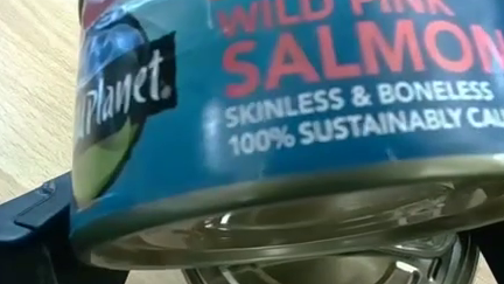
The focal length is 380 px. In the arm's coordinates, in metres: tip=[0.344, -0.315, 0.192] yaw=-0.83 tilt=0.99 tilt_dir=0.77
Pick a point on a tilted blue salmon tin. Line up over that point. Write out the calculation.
Tilted blue salmon tin: pixel (324, 78)
Going straight down, the gripper lands at: (312, 153)
Gap right in the picture ≈ -0.001 m
Gap up in the picture ≈ -0.019 m (measured in the arm's xy plane; from this camera angle, the point appears above the landing spot)
Picture right, in the arm's axes = (cos(yaw), sin(yaw)) = (cos(-0.83), sin(-0.83)) = (0.675, -0.738)
Picture up, in the arm's axes = (-sin(yaw), cos(yaw)) = (0.738, 0.675)
Move = gap right × picture right + gap up × picture up = -0.001 × (0.675, -0.738) + (-0.019) × (0.738, 0.675) = (-0.015, -0.012) m
New position = tip + move = (0.344, -0.315) + (-0.015, -0.012) = (0.329, -0.327) m
Distance to move = √((-0.015)² + (-0.012)²) = 0.019 m
Already lined up (within 0.02 m)? 0.019 < 0.02, so yes
